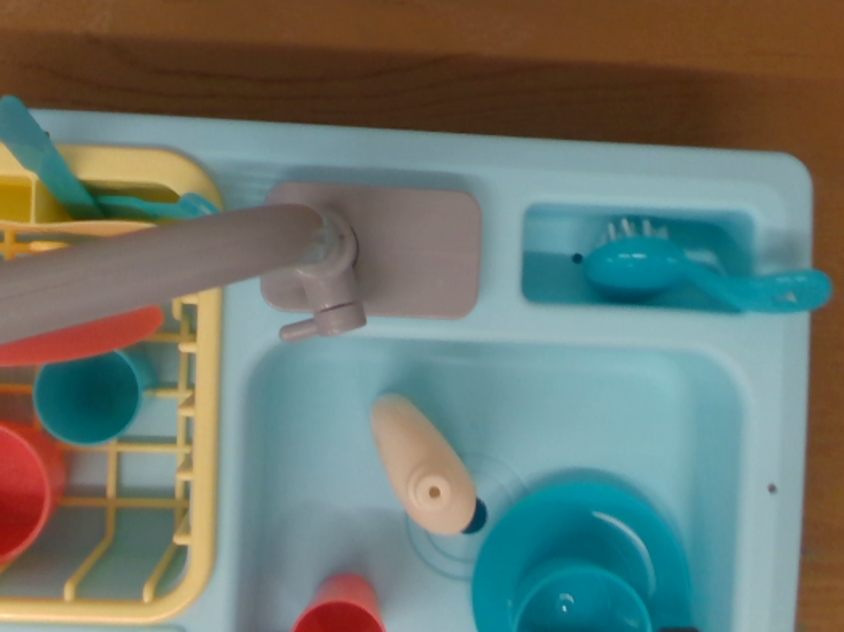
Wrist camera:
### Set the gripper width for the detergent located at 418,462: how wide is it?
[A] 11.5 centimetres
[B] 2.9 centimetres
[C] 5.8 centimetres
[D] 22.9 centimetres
[B] 2.9 centimetres

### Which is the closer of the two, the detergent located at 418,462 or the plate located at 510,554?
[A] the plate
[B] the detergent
[B] the detergent

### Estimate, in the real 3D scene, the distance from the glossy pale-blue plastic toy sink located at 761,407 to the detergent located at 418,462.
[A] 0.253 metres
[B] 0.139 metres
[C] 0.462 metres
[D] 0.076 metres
[B] 0.139 metres

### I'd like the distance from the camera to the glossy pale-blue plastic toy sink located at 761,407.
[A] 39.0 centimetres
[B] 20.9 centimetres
[A] 39.0 centimetres

